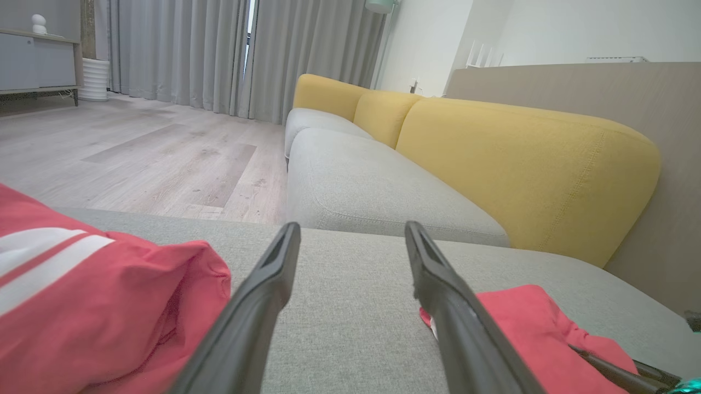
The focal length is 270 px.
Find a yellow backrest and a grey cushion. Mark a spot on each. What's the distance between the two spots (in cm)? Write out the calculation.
Yellow backrest: at (556, 170), depth ≈ 67.5 cm
Grey cushion: at (361, 190), depth ≈ 65.7 cm
Offset across the image ≈ 50.3 cm
Depth offset = 67.5 − 65.7 = 1.8 cm
Distance = √(offset across the image² + depth offset²) = √(50.3² + 1.8²) = 50.3 cm
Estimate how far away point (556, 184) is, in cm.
66.9
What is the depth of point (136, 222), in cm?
30.9
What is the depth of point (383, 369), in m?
0.198
